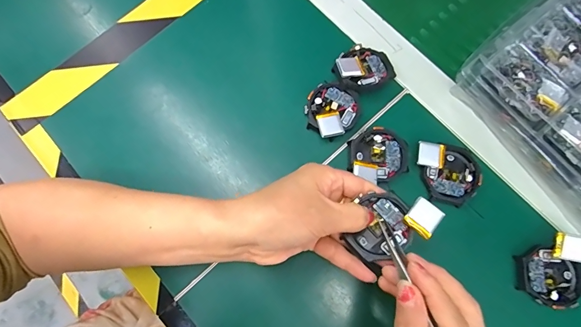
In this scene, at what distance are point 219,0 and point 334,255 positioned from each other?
0.286 metres

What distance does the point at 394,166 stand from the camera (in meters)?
0.309

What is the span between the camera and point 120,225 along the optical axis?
0.247 metres

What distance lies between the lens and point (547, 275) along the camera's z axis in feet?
0.958

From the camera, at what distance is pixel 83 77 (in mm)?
338

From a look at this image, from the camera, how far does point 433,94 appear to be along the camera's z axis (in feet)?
1.108

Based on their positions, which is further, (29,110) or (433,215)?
(29,110)

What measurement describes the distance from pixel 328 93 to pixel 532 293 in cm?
24.2

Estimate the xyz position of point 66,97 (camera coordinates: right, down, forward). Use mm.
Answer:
(-214, -63, 332)

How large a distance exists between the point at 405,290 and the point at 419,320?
18 mm

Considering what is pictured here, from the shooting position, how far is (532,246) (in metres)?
0.295

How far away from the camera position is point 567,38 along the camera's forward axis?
0.315 metres

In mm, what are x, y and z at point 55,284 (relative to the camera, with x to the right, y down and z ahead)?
(-673, 346, 996)

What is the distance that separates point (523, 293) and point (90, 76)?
437 mm

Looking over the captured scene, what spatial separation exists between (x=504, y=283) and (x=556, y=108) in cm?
15.5

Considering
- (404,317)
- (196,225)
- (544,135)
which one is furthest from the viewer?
(544,135)

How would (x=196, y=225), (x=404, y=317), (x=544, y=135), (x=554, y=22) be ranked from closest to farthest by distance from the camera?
(x=404, y=317) < (x=196, y=225) < (x=544, y=135) < (x=554, y=22)

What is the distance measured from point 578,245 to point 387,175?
0.160 metres

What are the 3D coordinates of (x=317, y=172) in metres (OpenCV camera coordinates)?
(0.019, 0.006, 0.251)

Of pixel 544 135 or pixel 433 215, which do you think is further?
pixel 544 135

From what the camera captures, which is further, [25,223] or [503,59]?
[503,59]

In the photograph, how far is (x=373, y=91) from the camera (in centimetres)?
33.0

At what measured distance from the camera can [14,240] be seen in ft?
0.801
